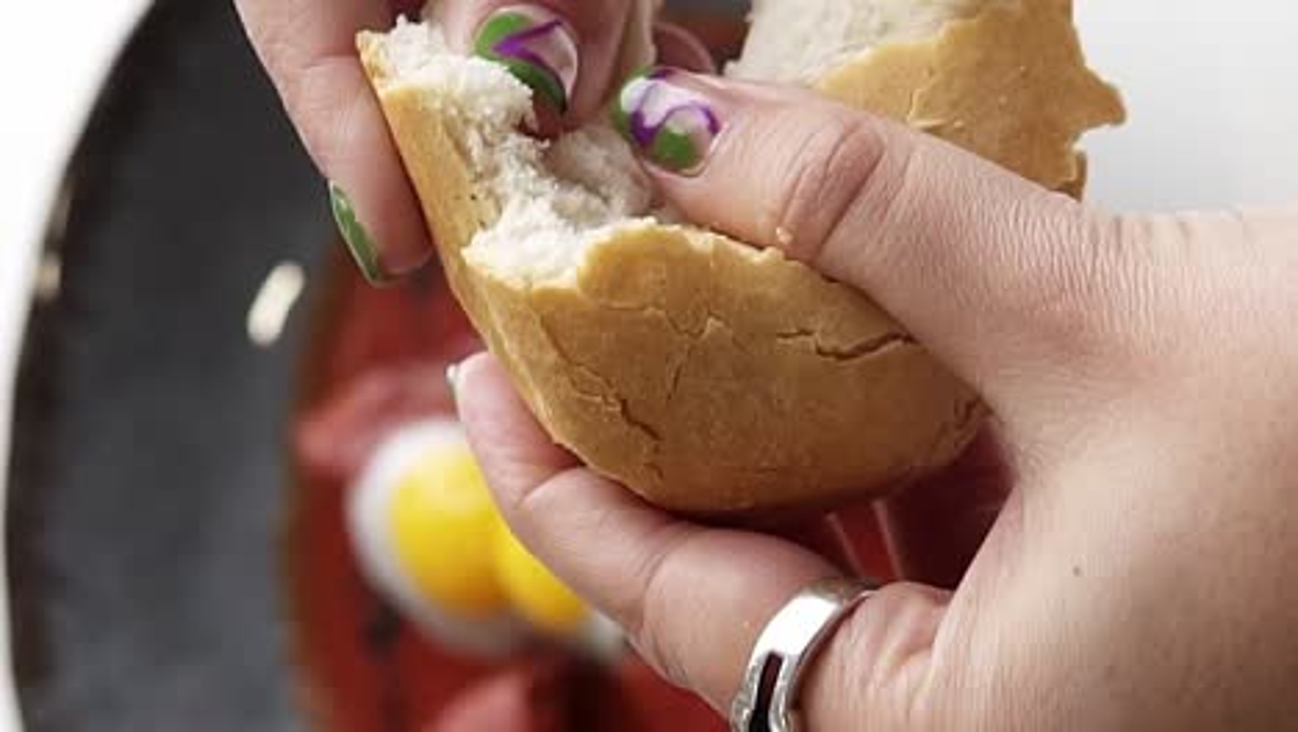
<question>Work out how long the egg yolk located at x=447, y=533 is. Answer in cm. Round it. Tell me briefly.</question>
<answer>Best guess, 3 cm.</answer>
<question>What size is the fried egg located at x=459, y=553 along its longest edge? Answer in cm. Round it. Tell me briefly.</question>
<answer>Looks like 5 cm.</answer>
